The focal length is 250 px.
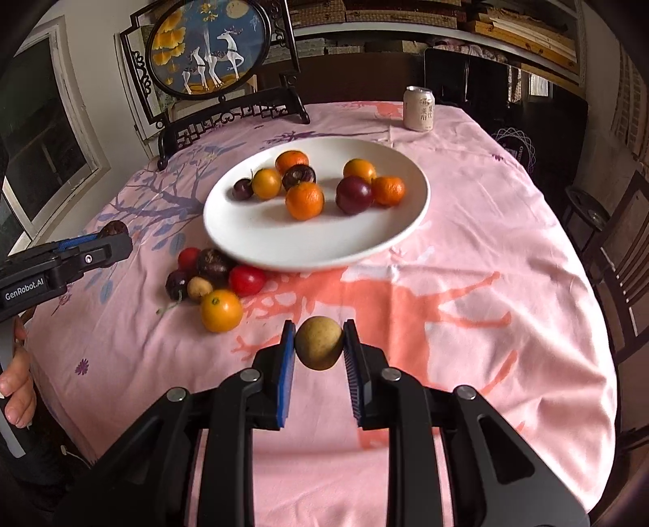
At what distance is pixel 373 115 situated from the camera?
512 millimetres

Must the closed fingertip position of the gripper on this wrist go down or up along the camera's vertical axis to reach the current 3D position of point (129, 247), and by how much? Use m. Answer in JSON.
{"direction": "up", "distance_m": 0.049}

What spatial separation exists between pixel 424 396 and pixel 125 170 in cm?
165.3

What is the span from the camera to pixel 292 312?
0.202 metres

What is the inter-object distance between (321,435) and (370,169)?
26.7 cm

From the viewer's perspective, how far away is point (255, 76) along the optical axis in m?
1.023

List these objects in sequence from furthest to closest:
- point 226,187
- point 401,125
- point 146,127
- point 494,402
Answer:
point 146,127
point 401,125
point 226,187
point 494,402

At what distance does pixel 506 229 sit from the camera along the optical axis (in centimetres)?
22.2

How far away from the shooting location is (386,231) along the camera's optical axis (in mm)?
234

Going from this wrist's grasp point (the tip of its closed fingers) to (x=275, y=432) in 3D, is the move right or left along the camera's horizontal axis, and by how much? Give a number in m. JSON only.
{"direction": "left", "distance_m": 0.032}

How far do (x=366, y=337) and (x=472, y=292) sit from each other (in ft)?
0.332

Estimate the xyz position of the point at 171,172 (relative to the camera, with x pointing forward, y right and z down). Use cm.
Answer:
(46.0, -33.5, -20.7)

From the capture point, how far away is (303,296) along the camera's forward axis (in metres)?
0.213

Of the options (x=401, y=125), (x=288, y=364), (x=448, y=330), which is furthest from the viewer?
(x=401, y=125)

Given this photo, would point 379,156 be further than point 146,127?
No

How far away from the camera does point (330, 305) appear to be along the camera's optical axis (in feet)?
0.666

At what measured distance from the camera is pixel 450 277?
0.200 m

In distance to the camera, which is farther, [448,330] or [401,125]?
[401,125]

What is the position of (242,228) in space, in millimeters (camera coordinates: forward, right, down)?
(270, -89, -41)

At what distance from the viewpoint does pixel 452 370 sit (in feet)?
0.492

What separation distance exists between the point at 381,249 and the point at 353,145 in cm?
21.7

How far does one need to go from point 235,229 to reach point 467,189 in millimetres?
295

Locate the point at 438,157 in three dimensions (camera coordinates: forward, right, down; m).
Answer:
(0.334, 0.183, -0.167)

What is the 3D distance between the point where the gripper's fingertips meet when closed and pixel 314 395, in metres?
0.061

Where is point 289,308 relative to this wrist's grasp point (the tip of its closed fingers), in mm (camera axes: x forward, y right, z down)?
(77, -27, 0)

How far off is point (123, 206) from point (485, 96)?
3.077 m

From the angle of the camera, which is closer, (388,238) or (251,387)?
(251,387)
